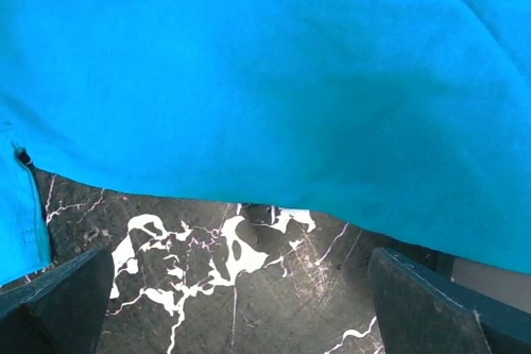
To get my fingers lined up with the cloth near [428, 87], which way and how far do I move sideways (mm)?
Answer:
80 mm right.
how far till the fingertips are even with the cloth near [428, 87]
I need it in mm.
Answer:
65 mm.
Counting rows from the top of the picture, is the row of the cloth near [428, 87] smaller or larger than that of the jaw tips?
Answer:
Smaller.
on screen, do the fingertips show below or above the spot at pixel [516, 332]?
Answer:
Above.
